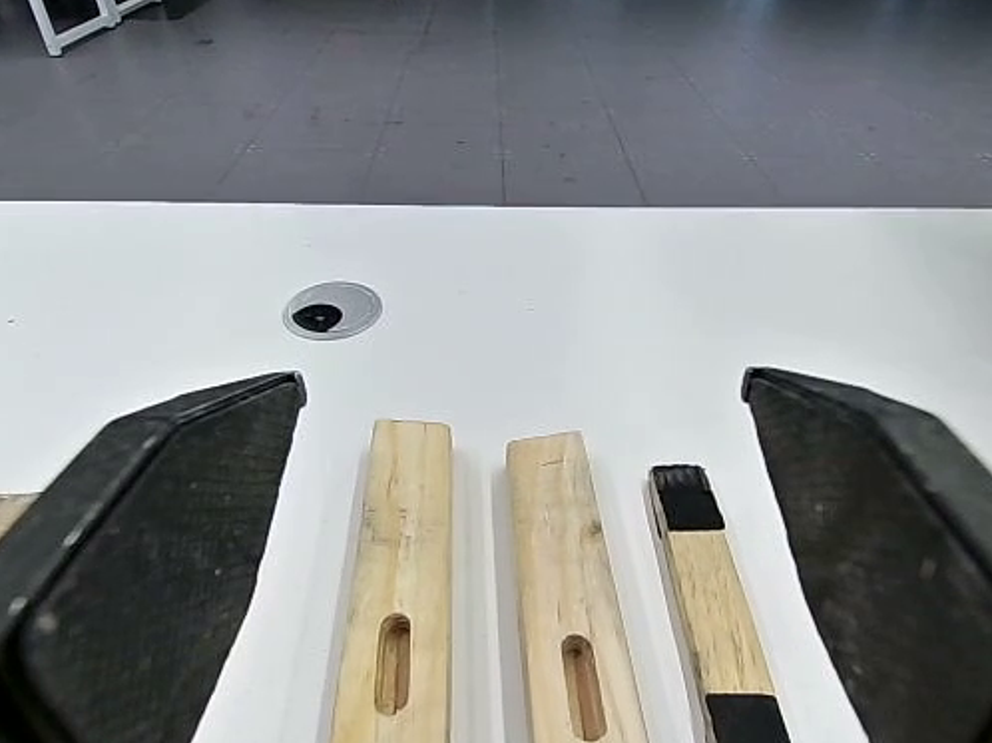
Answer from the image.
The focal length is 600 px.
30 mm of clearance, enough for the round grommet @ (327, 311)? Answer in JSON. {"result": false}
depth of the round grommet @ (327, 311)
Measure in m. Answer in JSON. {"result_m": 0.370}
